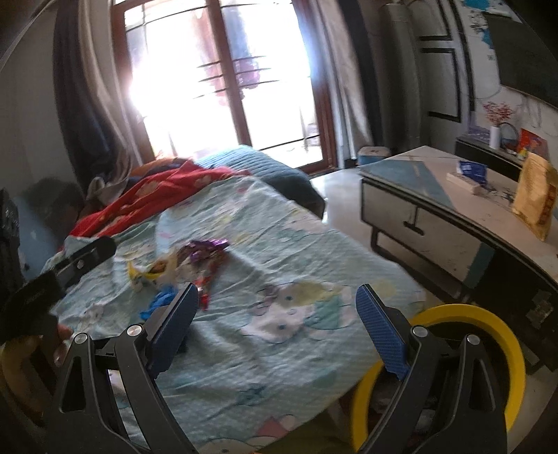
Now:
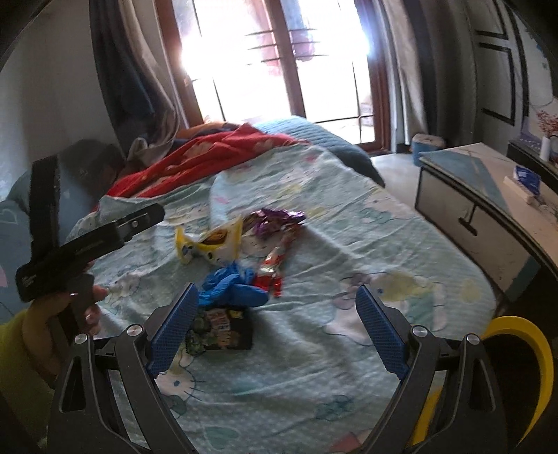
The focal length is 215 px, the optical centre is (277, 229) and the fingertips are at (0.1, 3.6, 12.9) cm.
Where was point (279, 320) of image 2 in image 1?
[205, 328]
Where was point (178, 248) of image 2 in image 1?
[131, 279]
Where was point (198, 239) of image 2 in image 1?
[145, 270]
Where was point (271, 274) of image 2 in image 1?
[200, 293]
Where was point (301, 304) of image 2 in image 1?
[223, 314]
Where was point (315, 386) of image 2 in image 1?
[234, 377]
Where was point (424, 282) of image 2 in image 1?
[331, 286]
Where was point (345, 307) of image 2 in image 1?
[259, 314]
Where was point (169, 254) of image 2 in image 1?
[125, 284]
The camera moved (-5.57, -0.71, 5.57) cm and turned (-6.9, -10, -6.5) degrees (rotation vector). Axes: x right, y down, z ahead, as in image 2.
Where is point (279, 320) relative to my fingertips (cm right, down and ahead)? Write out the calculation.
Same point in image 1: (205, 328)
Lens distortion: too large to triangulate
Depth ≈ 19.2 cm
Right of the camera ≈ 0.2 cm
Down from the camera ≈ 8.7 cm
From the fingertips = (right, down, depth) − fingertips = (0.2, 8.7, 19.2) − (0.1, 3.6, 12.9) = (0.1, 5.1, 6.3) cm
Would closing now pinch that exact spot? no
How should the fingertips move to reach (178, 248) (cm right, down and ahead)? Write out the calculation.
Same point in image 1: (131, 279)
Lens distortion: too large to triangulate
Depth ≈ 29.4 cm
Right of the camera ≈ -14.7 cm
Down from the camera ≈ 2.9 cm
From the fingertips = (right, down, depth) − fingertips = (-14.7, 2.9, 29.4) − (0.1, 3.6, 12.9) = (-14.8, -0.7, 16.5) cm
Would closing now pinch that exact spot? no
